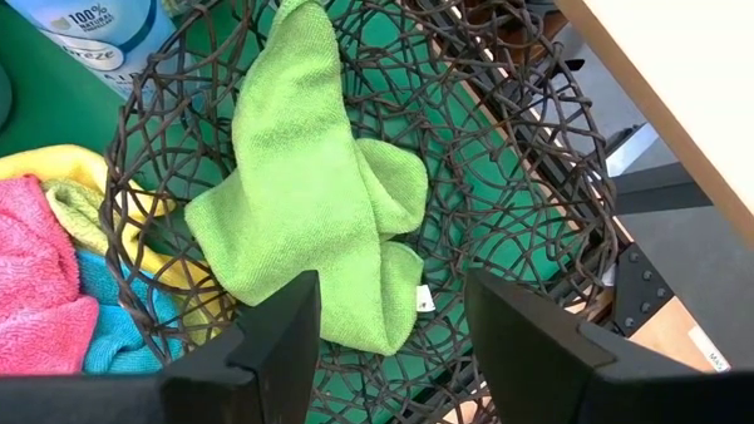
How much lateral travel brings the tool tip in line with the green towel at (315, 213)? Use a full sentence.
Answer: The off-center distance of the green towel at (315, 213) from the gripper centerline is 1.3 inches to the left.
Along the direction of approach, how far does the green towel at (315, 213) lie ahead of the tips? Use a full sentence.
Answer: The gripper's remaining advance to be level with the green towel at (315, 213) is 5.8 inches.
